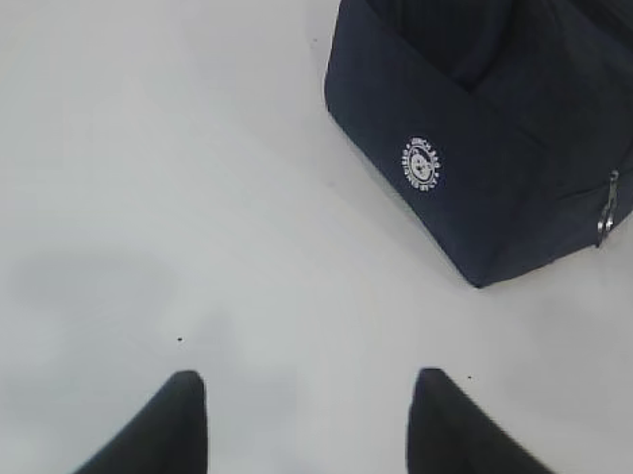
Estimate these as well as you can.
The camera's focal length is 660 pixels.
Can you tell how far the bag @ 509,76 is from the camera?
around 35 cm
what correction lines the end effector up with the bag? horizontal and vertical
11 cm to the right, 3 cm up
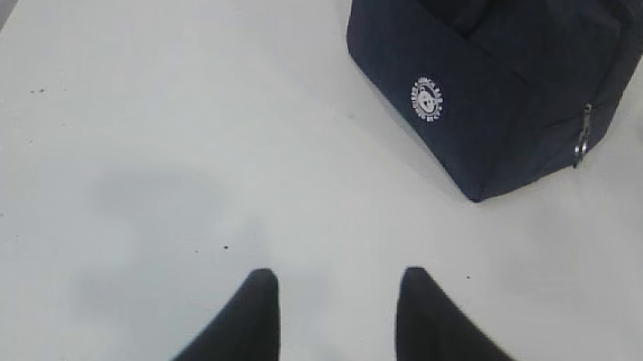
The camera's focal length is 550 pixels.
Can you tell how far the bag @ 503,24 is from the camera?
around 35 cm
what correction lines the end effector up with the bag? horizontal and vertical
11 cm to the right, 3 cm up
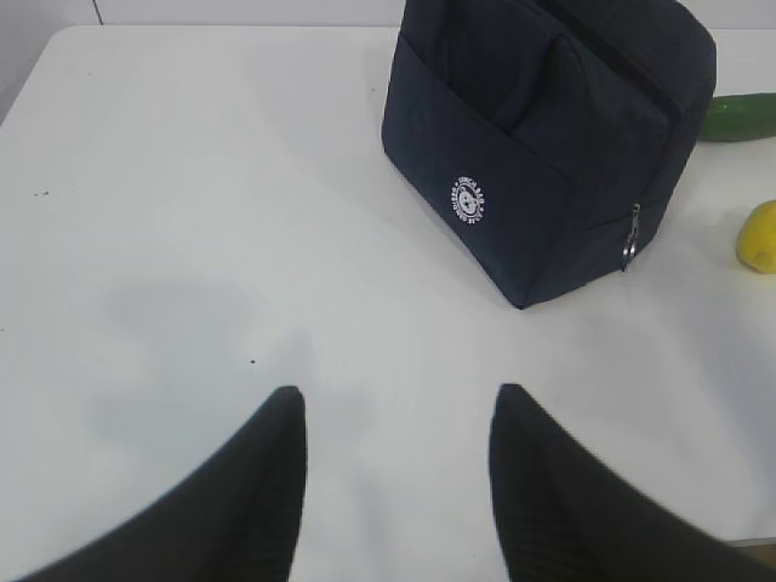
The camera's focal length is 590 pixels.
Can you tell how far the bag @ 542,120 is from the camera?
around 36 cm
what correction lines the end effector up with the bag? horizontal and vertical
9 cm to the right, 3 cm up
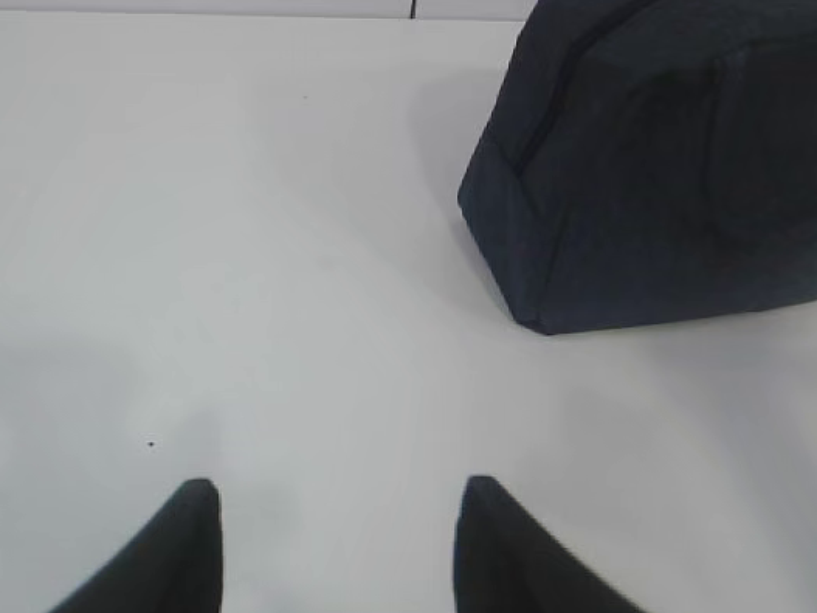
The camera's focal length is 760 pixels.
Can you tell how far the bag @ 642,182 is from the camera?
around 41 cm
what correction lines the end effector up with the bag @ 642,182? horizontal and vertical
16 cm to the right, 0 cm up
